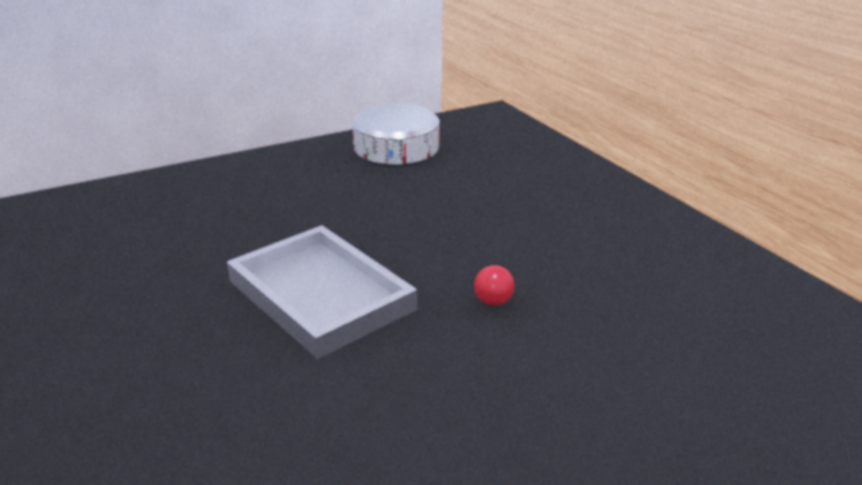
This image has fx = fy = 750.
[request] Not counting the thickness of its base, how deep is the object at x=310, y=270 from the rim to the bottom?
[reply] 11 mm
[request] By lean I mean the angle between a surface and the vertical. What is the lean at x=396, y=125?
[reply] 89°
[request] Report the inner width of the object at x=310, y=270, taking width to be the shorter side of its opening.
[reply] 69 mm
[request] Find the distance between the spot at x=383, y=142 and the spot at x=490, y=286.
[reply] 248 mm
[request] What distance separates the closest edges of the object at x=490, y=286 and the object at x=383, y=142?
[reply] 218 mm
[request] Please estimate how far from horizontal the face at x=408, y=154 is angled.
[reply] 90°
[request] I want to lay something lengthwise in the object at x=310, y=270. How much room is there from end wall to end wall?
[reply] 104 mm
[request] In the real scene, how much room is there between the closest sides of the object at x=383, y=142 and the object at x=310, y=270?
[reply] 149 mm
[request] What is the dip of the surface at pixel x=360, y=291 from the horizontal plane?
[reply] 0°
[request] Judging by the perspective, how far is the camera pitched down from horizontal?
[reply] 31°
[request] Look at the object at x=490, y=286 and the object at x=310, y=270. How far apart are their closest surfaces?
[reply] 41 mm
